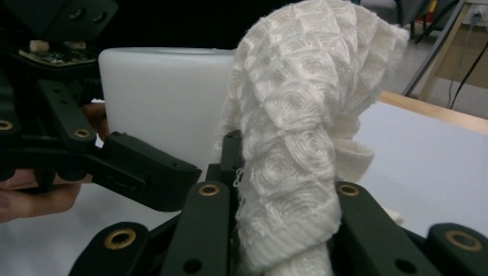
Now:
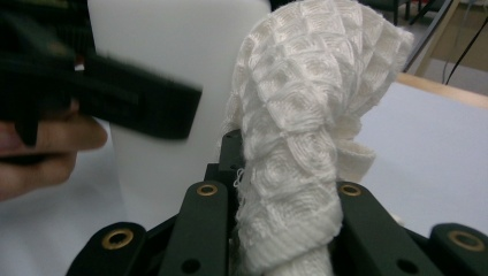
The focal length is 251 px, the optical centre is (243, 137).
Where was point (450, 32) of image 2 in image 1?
[454, 52]
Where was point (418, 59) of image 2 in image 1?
[423, 77]
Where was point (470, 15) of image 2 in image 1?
[473, 35]
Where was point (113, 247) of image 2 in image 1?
on the gripper
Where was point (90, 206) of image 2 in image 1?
[93, 225]
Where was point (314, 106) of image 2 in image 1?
moved
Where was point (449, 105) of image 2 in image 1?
[446, 128]
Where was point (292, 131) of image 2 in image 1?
moved
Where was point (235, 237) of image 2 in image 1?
on the gripper
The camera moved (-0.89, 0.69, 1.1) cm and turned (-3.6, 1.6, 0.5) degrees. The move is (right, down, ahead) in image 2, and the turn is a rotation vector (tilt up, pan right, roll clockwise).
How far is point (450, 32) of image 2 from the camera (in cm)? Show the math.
In image 1: (454, 52)
Lens distortion: small
Corrected for the turn = (454, 52) rotated by (3.6, -1.6, -0.5) degrees = (446, 34)
Shift in x = 446 - 450 = -4 px, too small to triangulate
Estimated depth ≈ 122.3 cm
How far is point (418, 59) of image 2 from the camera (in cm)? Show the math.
In image 1: (423, 77)
Lens distortion: small
Corrected for the turn = (423, 77) rotated by (3.6, -1.6, -0.5) degrees = (415, 60)
Shift in x = 415 - 418 = -3 px, too small to triangulate
Estimated depth ≈ 144.0 cm
